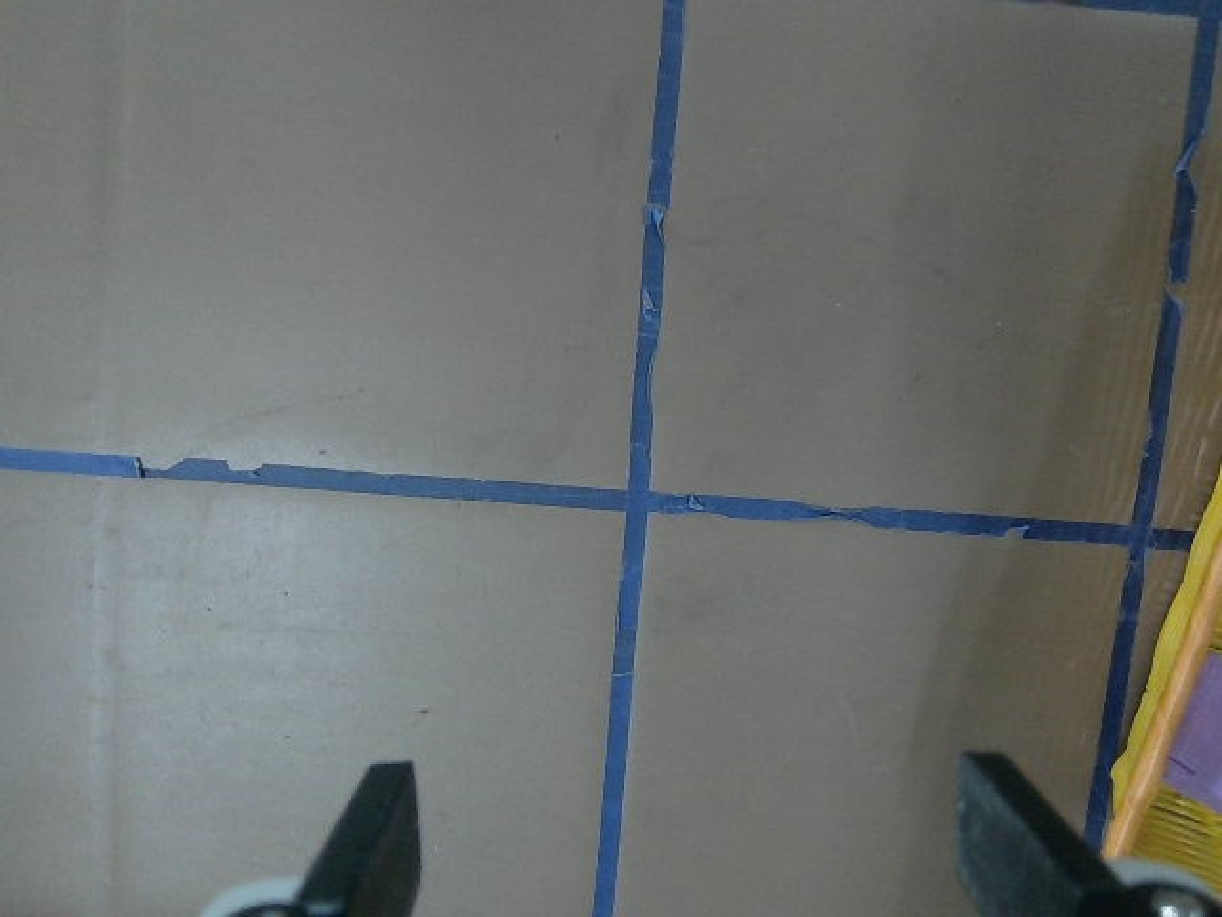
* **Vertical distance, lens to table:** 0.40 m
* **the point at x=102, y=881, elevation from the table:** 0.00 m
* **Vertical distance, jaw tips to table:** 0.25 m
